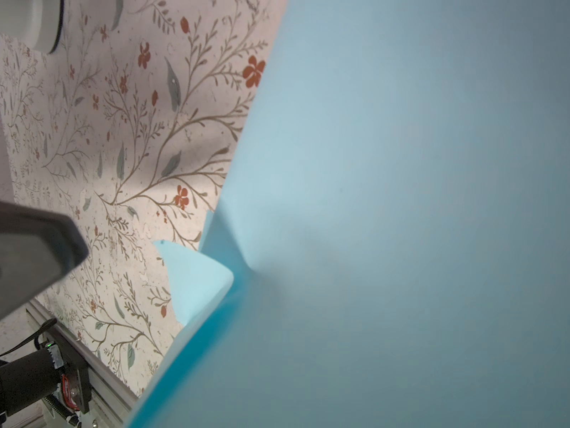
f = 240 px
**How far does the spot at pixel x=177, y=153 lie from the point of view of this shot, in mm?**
about 156 millimetres

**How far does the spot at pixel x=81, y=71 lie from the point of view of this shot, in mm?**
about 229 millimetres

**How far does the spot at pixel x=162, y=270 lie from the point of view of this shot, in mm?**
about 185 millimetres

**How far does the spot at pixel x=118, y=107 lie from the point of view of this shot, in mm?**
about 195 millimetres

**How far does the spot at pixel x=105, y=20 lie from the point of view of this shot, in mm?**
about 190 millimetres

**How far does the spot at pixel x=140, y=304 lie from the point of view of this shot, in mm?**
about 216 millimetres

